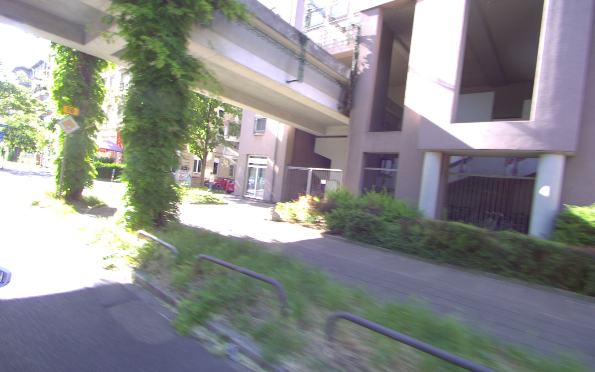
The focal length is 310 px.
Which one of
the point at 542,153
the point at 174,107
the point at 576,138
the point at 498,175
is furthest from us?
the point at 498,175

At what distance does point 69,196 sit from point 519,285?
40.7ft

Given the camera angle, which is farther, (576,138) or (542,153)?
(542,153)

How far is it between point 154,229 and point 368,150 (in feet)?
27.9

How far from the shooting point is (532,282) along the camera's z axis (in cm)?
541

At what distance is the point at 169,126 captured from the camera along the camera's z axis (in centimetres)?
612

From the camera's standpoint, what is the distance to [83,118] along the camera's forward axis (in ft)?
31.8

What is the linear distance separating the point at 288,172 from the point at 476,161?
31.6 feet

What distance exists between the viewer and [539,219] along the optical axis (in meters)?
8.01

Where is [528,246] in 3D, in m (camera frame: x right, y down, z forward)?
(4.22, 0.92, 5.62)

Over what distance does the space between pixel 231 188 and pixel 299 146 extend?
1089 centimetres

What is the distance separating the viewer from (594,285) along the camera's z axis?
193 inches

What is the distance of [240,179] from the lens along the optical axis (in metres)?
20.0

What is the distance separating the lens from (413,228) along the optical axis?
7754mm

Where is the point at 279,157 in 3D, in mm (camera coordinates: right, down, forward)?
(-1161, -2081, 17853)

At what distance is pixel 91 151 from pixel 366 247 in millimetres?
9283

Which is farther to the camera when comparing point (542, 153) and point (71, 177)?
point (71, 177)

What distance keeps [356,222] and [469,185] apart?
350 inches

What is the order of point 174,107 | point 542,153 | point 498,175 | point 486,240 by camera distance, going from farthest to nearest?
point 498,175, point 542,153, point 174,107, point 486,240

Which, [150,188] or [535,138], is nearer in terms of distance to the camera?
[150,188]

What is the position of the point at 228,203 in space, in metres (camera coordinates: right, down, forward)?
(-3.27, 0.42, 14.13)

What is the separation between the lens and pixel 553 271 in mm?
5247

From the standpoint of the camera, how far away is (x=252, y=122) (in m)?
19.5
